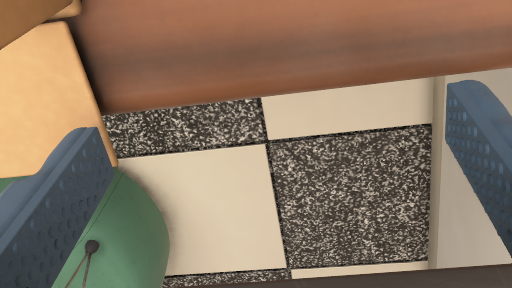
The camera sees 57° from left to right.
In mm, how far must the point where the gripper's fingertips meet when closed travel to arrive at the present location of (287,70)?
31

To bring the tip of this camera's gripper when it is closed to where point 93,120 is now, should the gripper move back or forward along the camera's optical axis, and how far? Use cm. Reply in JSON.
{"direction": "forward", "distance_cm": 2.6}

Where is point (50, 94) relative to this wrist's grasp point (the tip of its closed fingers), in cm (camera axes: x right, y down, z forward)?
(-8.0, -1.5, 2.1)

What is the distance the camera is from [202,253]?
1.255 metres

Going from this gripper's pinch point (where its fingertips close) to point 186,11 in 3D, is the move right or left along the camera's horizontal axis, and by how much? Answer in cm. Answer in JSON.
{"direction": "left", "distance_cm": 2.8}

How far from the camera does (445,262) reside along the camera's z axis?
101.9cm

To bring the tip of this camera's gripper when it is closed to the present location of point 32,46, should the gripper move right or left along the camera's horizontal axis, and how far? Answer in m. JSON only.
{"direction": "left", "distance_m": 0.082}

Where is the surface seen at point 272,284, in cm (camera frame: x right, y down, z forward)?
(0.2, 2.0, 6.5)

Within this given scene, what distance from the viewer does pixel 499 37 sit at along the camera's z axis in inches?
6.32

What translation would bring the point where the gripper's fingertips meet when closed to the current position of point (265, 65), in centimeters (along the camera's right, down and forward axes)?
(0.0, -2.5, 1.9)

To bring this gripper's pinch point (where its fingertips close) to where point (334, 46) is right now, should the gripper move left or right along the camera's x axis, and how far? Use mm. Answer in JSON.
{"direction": "right", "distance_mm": 24}

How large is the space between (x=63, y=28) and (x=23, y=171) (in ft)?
0.222

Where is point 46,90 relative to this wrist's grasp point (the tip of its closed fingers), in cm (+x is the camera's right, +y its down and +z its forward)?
(-8.1, -1.6, 2.1)

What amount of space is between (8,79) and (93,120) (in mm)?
33

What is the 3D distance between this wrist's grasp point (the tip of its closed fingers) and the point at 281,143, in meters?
0.909

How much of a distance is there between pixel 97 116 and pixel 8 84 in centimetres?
3.4

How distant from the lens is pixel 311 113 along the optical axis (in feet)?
3.333

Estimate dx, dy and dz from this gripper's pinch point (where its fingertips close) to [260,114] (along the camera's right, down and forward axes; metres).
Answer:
(0.006, -0.061, 0.882)

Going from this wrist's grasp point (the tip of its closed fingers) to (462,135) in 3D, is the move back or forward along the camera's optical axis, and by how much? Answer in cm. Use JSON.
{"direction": "back", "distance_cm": 2.2}

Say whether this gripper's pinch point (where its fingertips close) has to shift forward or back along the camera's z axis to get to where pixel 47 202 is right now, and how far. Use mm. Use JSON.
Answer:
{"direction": "back", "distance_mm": 30}
